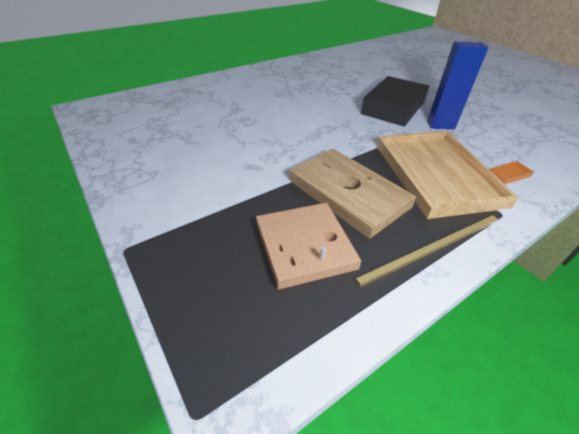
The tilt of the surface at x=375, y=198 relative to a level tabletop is 0 deg.
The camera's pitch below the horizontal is 44 deg.
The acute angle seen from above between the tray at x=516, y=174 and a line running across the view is 22 deg.
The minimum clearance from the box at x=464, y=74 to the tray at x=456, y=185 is 4.5 cm.
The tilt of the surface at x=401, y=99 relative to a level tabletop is 0 deg.
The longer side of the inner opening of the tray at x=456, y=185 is 20.5 cm.
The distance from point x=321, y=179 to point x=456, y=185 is 23.8 cm.
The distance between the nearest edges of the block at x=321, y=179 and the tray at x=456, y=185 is 1.1 cm.
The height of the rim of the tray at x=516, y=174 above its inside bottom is 0.8 cm.
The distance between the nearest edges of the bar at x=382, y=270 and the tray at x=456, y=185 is 1.7 cm.
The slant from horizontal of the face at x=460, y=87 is 90 deg.
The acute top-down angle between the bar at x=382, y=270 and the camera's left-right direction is 28 deg.
